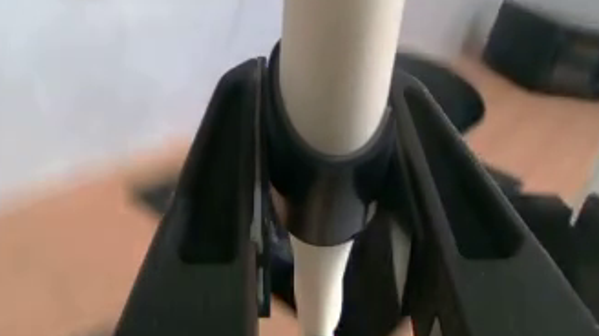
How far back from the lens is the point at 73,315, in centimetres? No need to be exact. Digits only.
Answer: 65
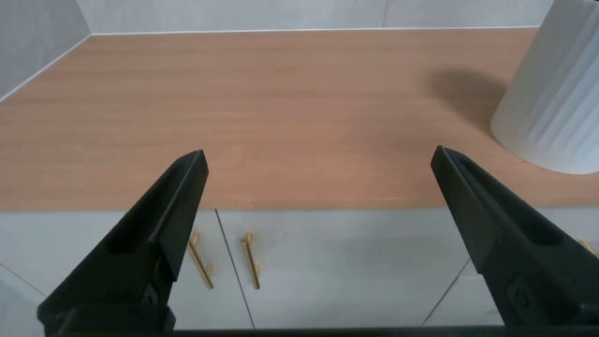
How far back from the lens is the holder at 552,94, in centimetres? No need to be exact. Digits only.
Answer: 37
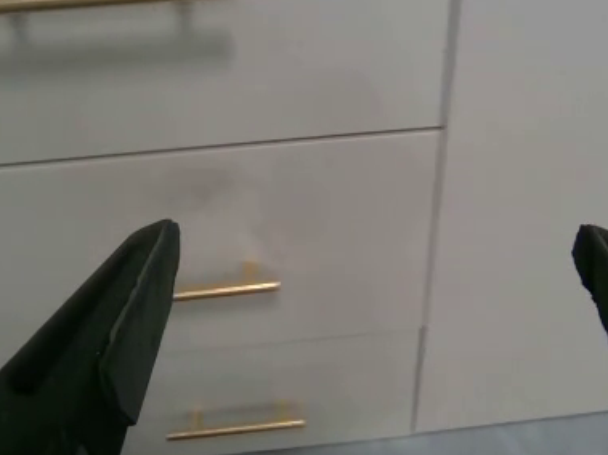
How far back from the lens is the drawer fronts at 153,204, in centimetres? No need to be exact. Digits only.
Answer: 43
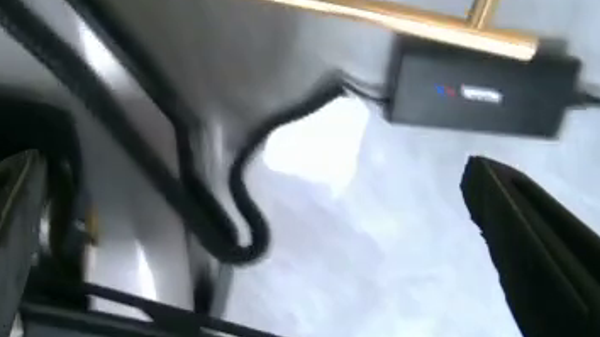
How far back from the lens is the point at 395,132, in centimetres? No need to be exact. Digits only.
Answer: 79
